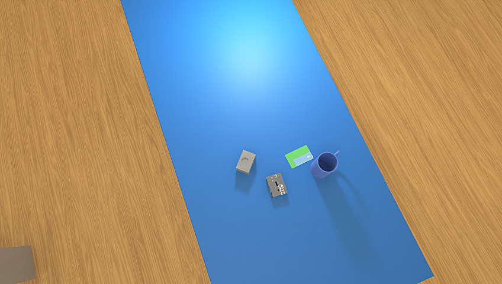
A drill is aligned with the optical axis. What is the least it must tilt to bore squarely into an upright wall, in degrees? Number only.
74

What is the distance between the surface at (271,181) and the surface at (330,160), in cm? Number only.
20.6

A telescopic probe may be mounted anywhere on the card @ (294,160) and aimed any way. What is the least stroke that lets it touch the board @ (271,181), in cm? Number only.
4.4

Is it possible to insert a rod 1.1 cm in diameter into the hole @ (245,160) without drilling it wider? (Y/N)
Y

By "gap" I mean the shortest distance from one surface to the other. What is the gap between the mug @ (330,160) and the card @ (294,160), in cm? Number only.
0.9

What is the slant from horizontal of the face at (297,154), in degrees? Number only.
0

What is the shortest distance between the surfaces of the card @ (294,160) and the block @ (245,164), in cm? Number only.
10.2

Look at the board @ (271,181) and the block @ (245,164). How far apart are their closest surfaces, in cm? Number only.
5.9

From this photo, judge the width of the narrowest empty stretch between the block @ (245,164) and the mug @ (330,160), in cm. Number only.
19.2

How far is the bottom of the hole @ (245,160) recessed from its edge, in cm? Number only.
0.3

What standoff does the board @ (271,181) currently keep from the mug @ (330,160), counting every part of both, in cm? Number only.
10.3

